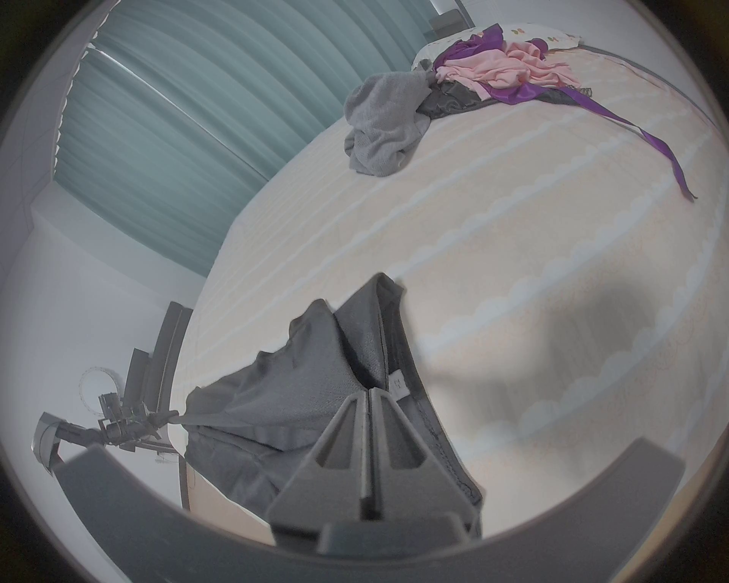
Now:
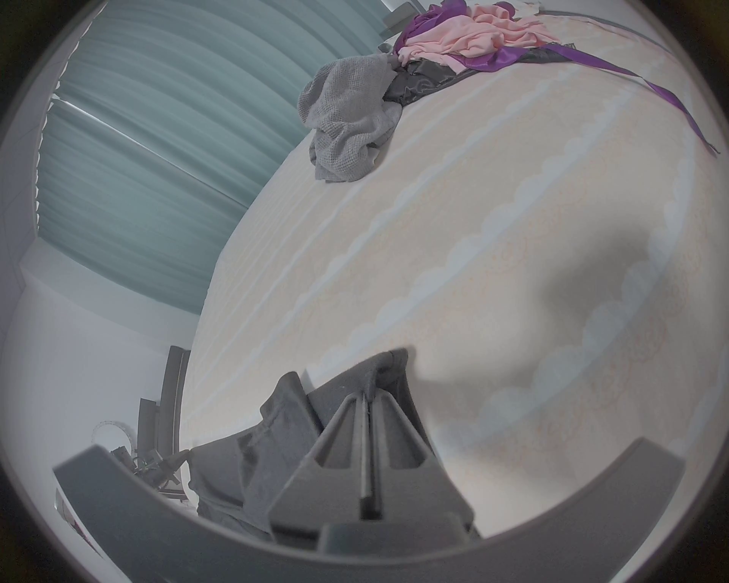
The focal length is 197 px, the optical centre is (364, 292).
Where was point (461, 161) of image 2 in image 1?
[461, 178]
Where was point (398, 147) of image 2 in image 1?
[420, 157]
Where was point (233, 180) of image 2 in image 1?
[259, 150]
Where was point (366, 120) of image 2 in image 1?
[399, 130]
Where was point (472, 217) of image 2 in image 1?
[457, 218]
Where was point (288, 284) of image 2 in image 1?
[317, 248]
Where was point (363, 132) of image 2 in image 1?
[396, 140]
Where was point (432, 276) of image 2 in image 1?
[425, 250]
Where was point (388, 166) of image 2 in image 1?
[410, 171]
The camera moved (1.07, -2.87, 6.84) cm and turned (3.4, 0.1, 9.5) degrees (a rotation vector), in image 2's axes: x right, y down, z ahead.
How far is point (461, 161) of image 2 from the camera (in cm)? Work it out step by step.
Same point in image 1: (461, 178)
Lens distortion: too large to triangulate
Depth ≈ 13.0 cm
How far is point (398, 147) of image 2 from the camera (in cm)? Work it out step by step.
Same point in image 1: (420, 157)
Lens distortion: too large to triangulate
Depth ≈ 19.7 cm
